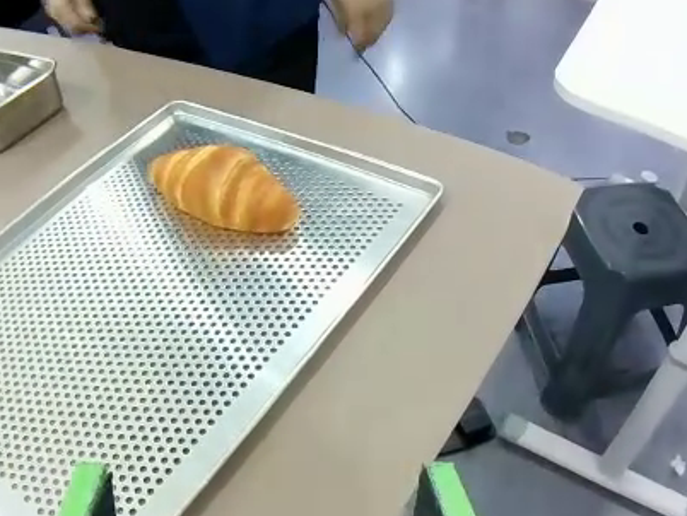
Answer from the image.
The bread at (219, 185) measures 7 cm across.
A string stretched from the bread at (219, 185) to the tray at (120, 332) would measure 13 cm.
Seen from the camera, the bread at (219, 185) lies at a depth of 47 cm.
